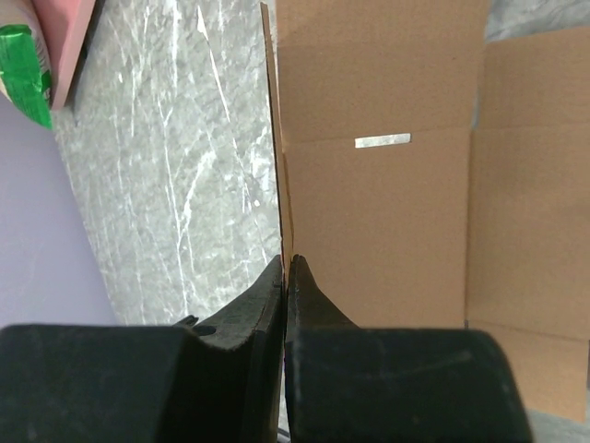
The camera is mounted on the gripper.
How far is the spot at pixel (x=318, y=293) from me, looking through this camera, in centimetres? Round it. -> 10 centimetres
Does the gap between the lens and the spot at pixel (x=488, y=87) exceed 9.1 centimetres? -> yes
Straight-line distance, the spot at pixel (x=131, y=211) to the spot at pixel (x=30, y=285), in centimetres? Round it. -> 30 centimetres
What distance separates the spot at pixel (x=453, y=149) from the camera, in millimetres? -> 187 millimetres
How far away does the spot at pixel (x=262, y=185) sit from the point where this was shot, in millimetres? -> 314 millimetres
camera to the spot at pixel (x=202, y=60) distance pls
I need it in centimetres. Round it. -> 32 centimetres
